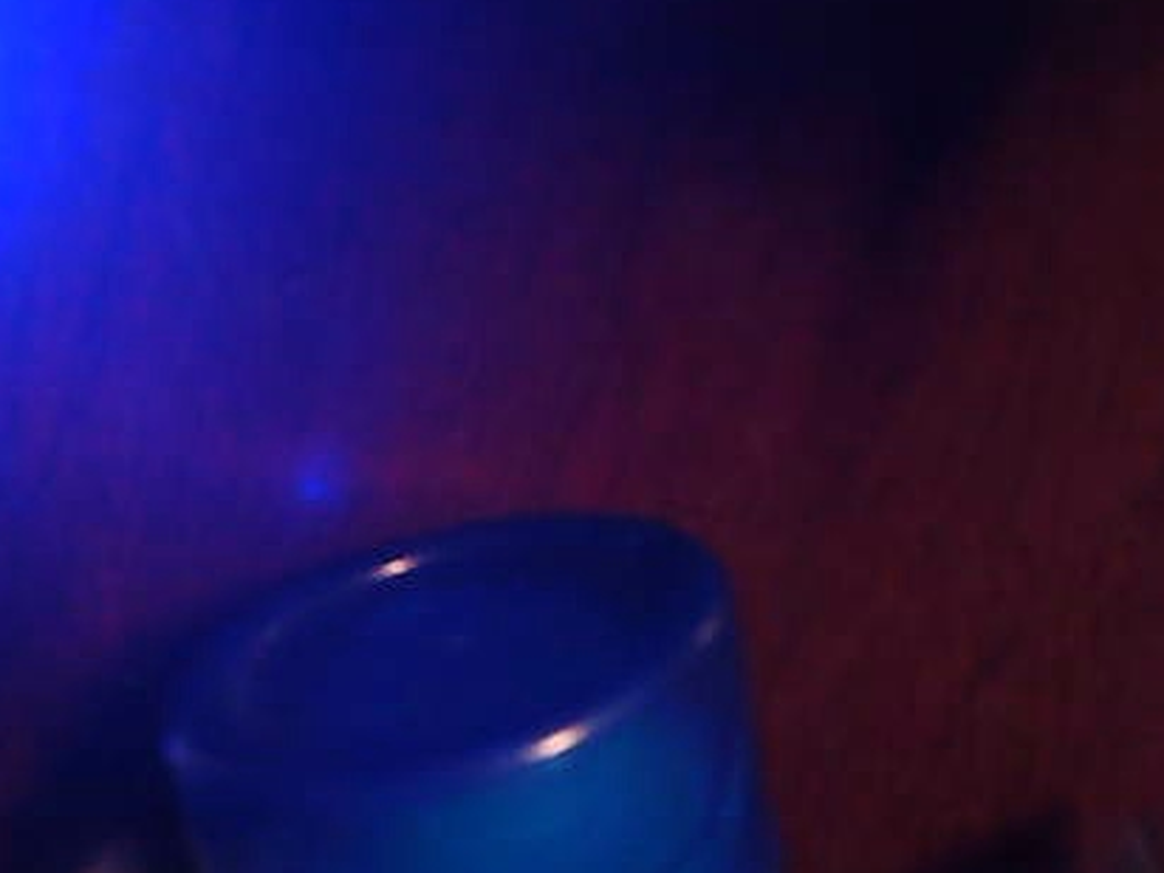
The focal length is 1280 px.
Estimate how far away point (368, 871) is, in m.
0.076
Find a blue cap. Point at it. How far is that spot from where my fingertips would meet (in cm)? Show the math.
Where the fingertips would meet: at (630, 838), depth ≈ 9.6 cm
Blue cap: at (461, 758), depth ≈ 7.7 cm
Ahead = object depth - fingertip depth = 7.7 - 9.6 = -1.9 cm
Right of the fingertips ≈ -0.8 cm
Down from the fingertips ≈ -1.2 cm
Straight-line distance = sqrt(ahead^2 + right^2 + down^2) = sqrt((-1.9)^2 + (-0.8)^2 + (-1.2)^2) = 2.4 cm
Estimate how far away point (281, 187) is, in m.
0.101
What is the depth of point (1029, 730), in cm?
10.7
